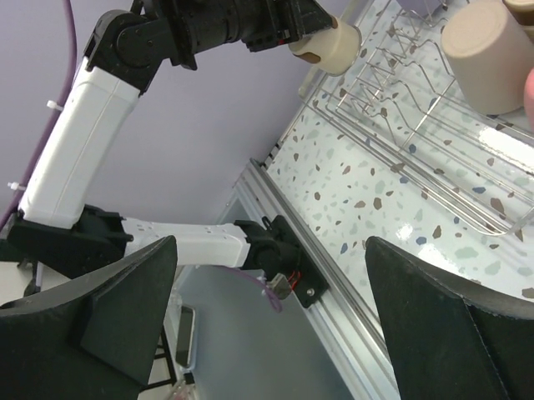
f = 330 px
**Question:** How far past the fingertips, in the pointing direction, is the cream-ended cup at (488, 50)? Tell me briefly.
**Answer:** 0.235 m ahead.

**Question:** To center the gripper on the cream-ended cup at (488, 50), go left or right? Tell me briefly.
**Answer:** The cream-ended cup at (488, 50)? right.

